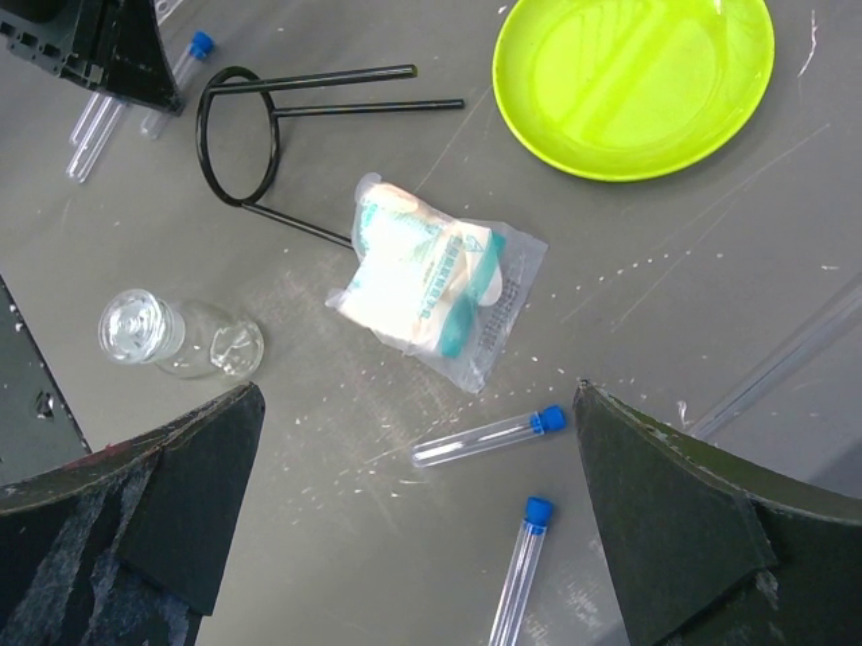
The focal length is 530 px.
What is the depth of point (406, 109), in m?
0.342
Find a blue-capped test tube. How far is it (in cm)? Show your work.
Location: (501, 434)
Endpoints: (413, 459), (563, 416)
Size in pixels = sqrt((563 - 413)**2 + (459 - 416)**2) = 156 px
True size ~ 8.9 cm
Distance from the camera = focal length * true size / size in pixels = 530 * 8.9 / 156 = 30.2 cm
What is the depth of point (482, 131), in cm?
33.0
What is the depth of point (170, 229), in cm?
37.3
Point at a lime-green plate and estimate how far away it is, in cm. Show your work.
Location: (621, 90)
Endpoints: (494, 90), (764, 90)
Size in pixels = 764 - 494 = 270 px
True size ~ 14.5 cm
Distance from the camera = focal length * true size / size in pixels = 530 * 14.5 / 270 = 28.5 cm
